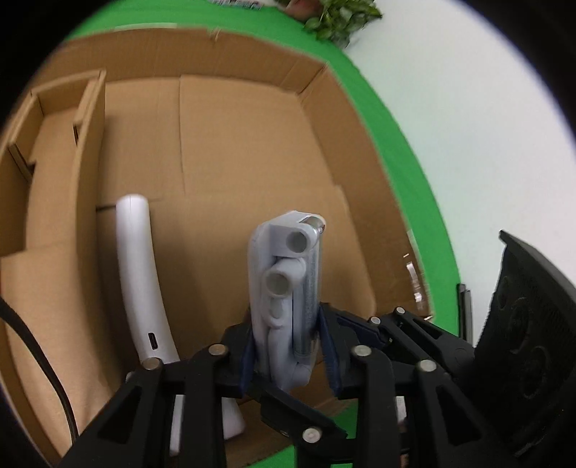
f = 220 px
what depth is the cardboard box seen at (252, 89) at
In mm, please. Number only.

230

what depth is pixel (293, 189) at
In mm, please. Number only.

222

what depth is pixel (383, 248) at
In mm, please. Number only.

222

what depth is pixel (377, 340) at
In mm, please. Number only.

120

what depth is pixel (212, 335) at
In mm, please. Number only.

146

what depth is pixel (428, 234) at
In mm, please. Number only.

408

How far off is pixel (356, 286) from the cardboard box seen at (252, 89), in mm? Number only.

274

